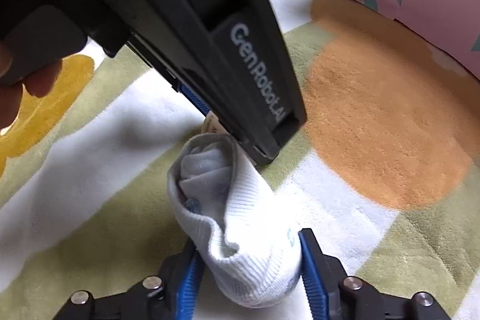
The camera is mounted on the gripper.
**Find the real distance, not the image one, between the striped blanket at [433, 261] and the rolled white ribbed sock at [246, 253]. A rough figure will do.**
11 cm

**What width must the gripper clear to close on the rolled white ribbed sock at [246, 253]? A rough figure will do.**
4 cm

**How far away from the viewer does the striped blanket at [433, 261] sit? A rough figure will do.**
10 cm

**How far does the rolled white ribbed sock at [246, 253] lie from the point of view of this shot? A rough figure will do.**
8 cm

